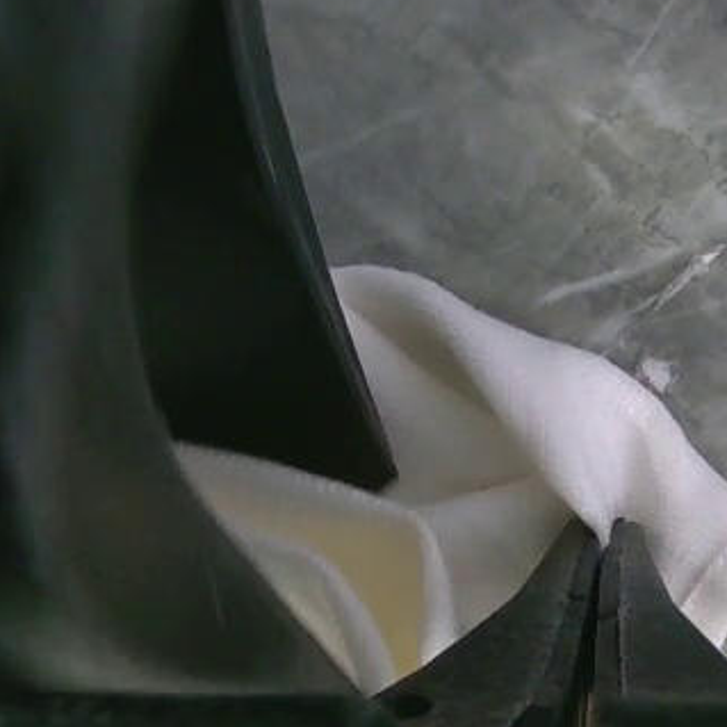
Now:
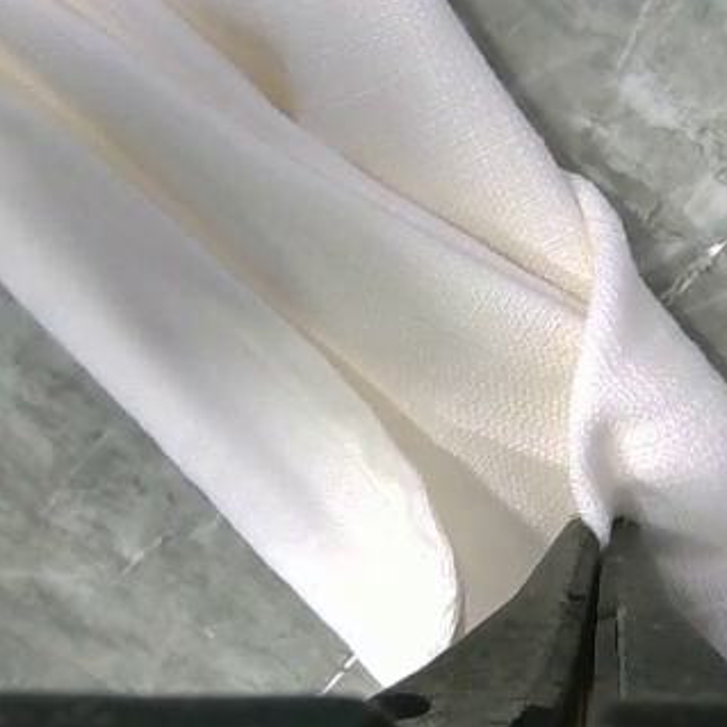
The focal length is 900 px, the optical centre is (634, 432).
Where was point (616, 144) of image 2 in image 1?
[619, 142]
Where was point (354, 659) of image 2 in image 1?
hidden
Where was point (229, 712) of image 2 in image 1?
on the gripper
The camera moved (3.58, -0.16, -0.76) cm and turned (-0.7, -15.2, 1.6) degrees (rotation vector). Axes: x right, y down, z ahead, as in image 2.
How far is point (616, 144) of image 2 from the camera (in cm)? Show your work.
Match in image 1: (619, 142)
Lens distortion: small
Corrected for the turn = (619, 142) rotated by (0.7, 15.2, -1.6) degrees = (854, 118)
Parallax in x = 854 - 616 = 238 px
Pixels from centre = 854 - 634 = 220 px
Depth = (focal length * move right - pixels from centre * move ahead) / parallax = (900 * 3.58 - 220 * (-0.76)) / 238 = (3222 - (-167.2)) / 238 = 3389.2 / 238 = 14.2 cm
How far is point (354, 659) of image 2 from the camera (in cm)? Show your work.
Match in image 1: hidden, so can't triangulate
Estimated depth ≈ 19.3 cm
